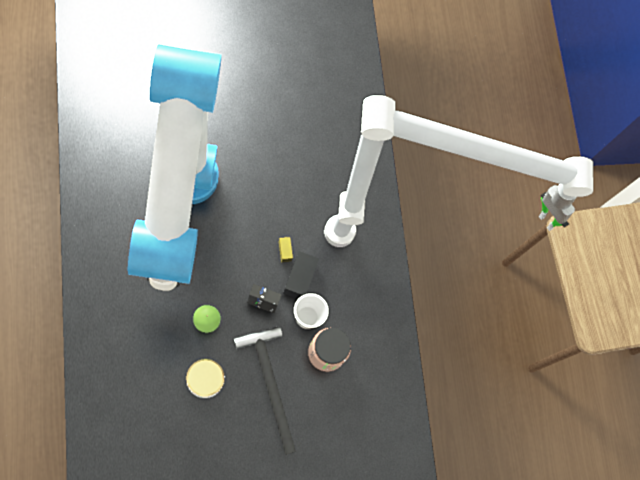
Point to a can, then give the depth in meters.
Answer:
[205, 378], 2.057 meters

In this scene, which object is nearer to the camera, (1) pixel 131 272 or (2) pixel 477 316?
(1) pixel 131 272

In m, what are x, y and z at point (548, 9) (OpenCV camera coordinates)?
(0.893, -0.901, 3.543)

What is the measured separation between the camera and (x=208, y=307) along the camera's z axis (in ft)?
6.86

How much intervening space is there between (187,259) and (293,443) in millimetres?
599

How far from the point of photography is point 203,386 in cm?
205.1

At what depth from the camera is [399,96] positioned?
10.977 feet

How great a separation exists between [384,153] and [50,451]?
4.687ft

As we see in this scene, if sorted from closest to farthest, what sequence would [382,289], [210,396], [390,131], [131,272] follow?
1. [390,131]
2. [131,272]
3. [210,396]
4. [382,289]

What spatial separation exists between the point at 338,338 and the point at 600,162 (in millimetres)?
1697

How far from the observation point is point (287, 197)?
2.25 metres

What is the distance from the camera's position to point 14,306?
2.94 m

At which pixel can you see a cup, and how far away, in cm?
(310, 311), 216.7 cm

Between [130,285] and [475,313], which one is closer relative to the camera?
[130,285]

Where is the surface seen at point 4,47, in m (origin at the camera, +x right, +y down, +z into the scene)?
(-1.111, -0.678, 3.193)

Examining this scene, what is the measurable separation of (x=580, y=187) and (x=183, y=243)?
763 mm

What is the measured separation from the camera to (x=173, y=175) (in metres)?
1.65

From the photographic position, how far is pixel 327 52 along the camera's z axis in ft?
7.81

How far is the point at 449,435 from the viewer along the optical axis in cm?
300.6
